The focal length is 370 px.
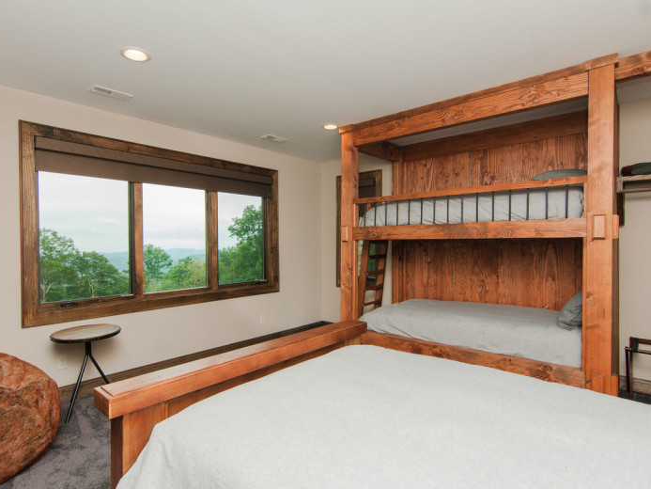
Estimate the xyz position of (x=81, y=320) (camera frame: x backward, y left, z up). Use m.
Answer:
(-2.97, 2.03, -0.63)

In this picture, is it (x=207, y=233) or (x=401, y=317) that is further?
(x=207, y=233)

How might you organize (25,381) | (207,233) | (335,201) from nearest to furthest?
1. (25,381)
2. (207,233)
3. (335,201)

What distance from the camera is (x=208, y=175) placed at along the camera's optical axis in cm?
391

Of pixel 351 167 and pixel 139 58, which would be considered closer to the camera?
pixel 139 58

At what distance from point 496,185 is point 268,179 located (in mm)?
2711

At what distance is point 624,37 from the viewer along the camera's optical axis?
2137 millimetres

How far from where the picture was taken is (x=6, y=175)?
261cm

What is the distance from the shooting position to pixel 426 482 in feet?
2.85

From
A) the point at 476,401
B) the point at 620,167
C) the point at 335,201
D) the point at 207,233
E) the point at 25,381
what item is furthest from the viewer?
the point at 335,201

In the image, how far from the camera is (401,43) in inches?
85.2

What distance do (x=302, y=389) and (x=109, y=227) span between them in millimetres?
2712

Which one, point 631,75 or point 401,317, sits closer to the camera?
point 631,75

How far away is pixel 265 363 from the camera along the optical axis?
5.76ft

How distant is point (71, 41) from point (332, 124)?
214 centimetres

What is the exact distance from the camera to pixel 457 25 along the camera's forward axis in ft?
6.55

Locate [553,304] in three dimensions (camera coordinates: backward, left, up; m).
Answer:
(-3.59, -2.15, -0.56)

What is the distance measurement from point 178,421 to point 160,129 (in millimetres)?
3111

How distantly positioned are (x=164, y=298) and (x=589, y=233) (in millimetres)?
3448

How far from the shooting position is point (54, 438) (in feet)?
7.26

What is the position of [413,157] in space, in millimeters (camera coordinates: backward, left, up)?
(-4406, -1032, 1024)

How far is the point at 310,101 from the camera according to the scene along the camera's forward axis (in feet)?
9.77

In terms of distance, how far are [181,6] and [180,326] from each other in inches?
112
